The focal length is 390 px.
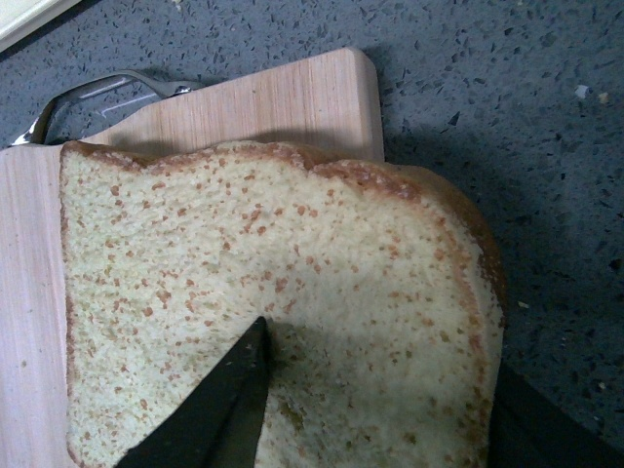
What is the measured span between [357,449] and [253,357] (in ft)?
0.101

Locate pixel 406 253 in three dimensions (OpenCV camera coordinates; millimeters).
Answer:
(18, 3, 76)

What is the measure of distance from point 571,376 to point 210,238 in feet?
0.326

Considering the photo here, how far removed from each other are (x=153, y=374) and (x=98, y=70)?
133 mm

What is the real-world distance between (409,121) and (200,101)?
6.4 cm

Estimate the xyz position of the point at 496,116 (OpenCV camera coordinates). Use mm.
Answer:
(48, -32, 101)

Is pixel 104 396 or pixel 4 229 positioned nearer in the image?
pixel 104 396

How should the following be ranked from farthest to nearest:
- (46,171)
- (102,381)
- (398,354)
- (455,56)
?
(46,171) → (102,381) → (455,56) → (398,354)

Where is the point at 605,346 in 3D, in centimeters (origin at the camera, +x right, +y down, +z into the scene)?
(7.2, 2.7, 9.5)

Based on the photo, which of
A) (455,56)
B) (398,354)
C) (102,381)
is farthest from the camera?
(102,381)

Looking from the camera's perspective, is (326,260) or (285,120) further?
(285,120)

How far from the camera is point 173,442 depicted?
6.0cm

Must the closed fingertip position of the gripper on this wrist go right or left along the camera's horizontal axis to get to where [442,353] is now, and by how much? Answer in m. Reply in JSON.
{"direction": "right", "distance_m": 0.017}

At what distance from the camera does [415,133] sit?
11.0cm

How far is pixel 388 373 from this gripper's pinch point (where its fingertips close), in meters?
0.023

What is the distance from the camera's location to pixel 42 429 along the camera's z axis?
0.583ft

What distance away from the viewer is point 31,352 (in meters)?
0.176

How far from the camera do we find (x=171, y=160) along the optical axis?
10.6 centimetres

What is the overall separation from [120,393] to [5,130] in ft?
0.538

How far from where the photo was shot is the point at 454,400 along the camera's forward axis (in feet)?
0.241

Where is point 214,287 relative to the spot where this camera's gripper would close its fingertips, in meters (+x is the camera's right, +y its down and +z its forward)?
(-0.033, -0.010, 0.000)

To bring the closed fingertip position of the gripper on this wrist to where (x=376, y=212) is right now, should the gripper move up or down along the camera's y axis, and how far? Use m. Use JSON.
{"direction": "up", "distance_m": 0.028}

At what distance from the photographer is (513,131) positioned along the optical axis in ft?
0.327

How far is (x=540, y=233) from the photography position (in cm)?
9.8

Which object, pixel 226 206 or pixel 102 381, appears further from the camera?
pixel 102 381

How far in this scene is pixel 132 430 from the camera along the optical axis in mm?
120

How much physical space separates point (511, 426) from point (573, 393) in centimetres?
4.5
